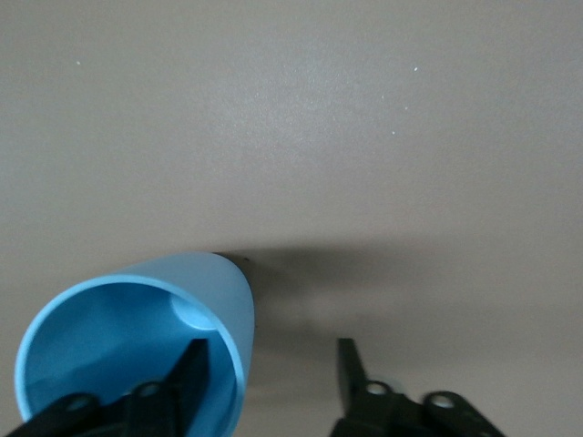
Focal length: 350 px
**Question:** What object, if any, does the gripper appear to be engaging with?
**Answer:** One finger of the gripper reaches over the open mouth of a blue cup, while the other finger is outside it.

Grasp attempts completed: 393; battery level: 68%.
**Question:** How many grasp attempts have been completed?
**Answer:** A total of 393 grasp attempts have been completed.

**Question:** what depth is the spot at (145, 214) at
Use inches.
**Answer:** 8.3

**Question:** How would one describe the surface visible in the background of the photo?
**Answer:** It is a plain, smooth, greyish-beige surface with a few tiny light specks.

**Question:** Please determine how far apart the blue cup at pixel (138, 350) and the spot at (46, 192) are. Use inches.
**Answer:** 4.5

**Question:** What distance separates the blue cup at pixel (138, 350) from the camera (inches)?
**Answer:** 6.8

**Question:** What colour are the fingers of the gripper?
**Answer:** The fingers of the gripper are black.

